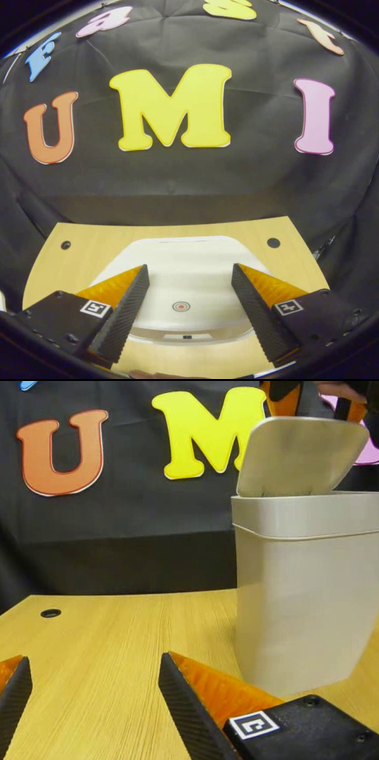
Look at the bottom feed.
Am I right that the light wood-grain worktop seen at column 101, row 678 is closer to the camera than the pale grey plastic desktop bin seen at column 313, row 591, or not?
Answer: Nope.
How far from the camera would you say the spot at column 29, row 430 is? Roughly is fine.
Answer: Approximately 63 cm.
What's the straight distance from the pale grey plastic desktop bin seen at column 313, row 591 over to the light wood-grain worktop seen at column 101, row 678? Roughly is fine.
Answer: Approximately 30 cm.
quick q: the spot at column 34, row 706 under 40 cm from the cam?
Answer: Yep.
